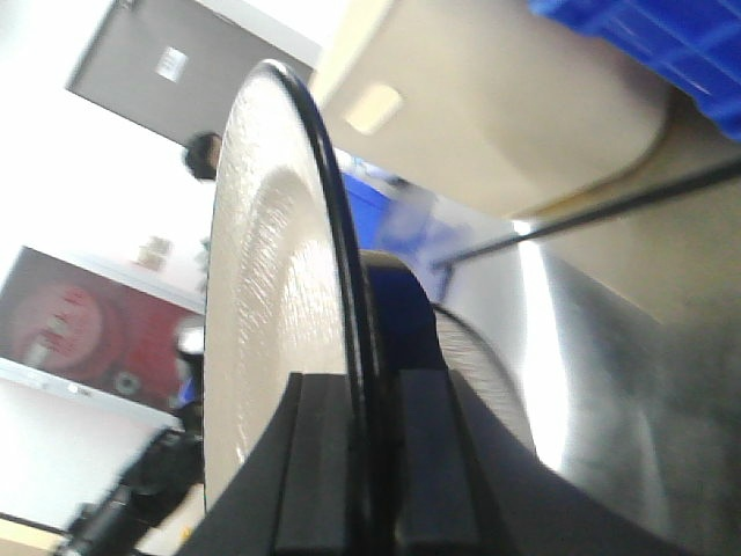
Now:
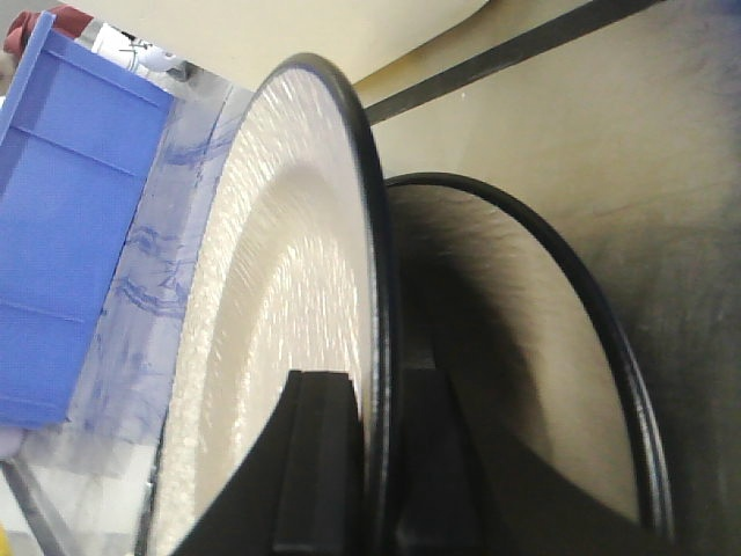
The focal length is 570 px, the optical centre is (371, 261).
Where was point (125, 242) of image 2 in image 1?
hidden
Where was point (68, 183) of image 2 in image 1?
hidden
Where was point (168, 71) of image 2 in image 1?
[386, 181]
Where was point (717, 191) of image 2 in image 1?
out of view
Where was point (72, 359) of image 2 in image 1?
hidden
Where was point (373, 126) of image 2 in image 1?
[553, 235]
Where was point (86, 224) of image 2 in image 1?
hidden
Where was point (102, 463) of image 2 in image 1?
hidden
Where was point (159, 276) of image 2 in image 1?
hidden
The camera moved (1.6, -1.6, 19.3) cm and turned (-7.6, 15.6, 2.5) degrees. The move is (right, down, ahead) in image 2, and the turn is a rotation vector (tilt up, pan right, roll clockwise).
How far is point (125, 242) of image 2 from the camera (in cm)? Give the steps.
Same point in image 1: hidden, so can't triangulate
Depth ≈ 69.3 cm
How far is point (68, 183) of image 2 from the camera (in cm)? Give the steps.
Same point in image 1: hidden, so can't triangulate
Depth ≈ 65.7 cm
